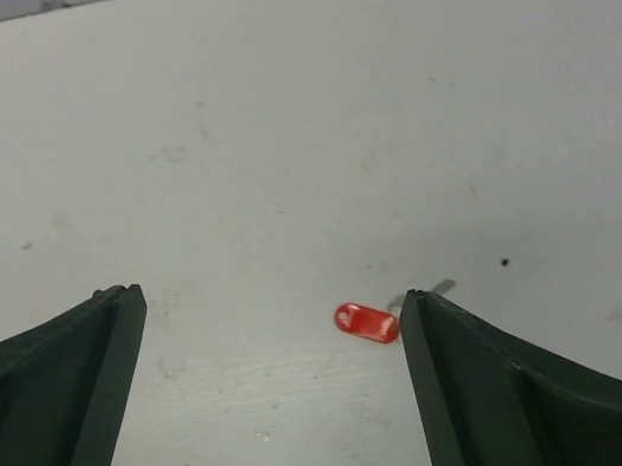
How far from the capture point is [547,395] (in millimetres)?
73

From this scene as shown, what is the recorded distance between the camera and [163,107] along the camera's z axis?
0.487 metres

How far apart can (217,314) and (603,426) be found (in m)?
0.364

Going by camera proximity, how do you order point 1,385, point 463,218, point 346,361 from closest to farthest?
point 1,385 < point 346,361 < point 463,218

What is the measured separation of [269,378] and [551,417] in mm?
328

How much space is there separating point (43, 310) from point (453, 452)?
41.5cm

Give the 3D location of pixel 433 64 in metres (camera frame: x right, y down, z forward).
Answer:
(0.107, -0.149, 0.457)

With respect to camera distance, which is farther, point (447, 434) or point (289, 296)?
point (289, 296)

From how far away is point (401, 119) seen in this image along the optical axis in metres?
0.443

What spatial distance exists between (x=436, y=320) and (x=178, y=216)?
13.93 inches

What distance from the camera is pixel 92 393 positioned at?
0.109 metres

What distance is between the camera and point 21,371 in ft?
0.262

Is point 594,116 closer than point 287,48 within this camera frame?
Yes

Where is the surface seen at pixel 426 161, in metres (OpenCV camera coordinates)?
(0.094, -0.059, 0.425)

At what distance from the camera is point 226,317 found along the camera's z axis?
0.404 m

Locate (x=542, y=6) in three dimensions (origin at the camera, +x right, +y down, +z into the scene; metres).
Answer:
(0.204, -0.200, 0.461)

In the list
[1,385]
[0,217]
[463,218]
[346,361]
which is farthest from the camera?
[0,217]

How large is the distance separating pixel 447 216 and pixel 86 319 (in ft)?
1.106

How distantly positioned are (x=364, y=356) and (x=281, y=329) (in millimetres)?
66

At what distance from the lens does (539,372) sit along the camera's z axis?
84 millimetres

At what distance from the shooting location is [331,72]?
471 mm

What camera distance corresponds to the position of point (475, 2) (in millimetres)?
474
